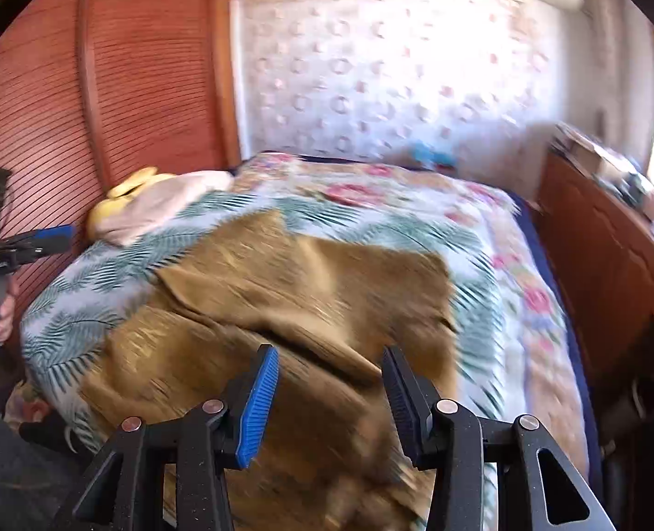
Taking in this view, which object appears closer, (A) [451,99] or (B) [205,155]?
(B) [205,155]

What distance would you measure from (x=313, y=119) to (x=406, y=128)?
72.0 centimetres

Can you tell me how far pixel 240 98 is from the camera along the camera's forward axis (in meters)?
2.094

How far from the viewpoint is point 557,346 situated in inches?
21.38

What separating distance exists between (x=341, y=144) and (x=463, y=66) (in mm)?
1142

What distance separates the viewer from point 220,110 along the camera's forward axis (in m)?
1.291

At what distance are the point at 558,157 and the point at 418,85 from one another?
1.110m

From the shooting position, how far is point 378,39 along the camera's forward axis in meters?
1.583

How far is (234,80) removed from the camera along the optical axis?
6.227ft

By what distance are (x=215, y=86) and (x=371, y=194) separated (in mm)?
978

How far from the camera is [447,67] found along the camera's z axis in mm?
1564

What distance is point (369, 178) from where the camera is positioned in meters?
1.448

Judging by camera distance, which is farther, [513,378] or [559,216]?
[559,216]

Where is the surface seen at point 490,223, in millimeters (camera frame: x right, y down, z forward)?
(725, -196, 1139)

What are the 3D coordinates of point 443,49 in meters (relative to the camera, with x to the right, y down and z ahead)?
(0.798, -1.519, 1.491)

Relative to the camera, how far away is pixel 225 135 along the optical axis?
54.71 inches

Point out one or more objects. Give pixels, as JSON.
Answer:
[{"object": "cloth", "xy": [295, 289]}]

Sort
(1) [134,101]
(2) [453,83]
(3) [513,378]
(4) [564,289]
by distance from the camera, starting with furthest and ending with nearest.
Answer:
(2) [453,83] → (4) [564,289] → (1) [134,101] → (3) [513,378]
